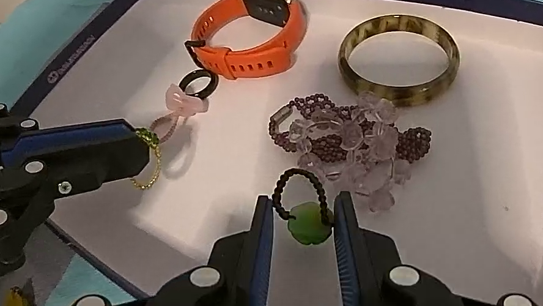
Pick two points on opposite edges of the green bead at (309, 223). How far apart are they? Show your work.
Real span ≈ 1.5 cm
Edges: (309, 201), (309, 244)
Span in pixels = 244 − 201 = 43 px
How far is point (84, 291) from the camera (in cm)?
13.7
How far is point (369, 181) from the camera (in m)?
0.139
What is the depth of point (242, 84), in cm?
19.9
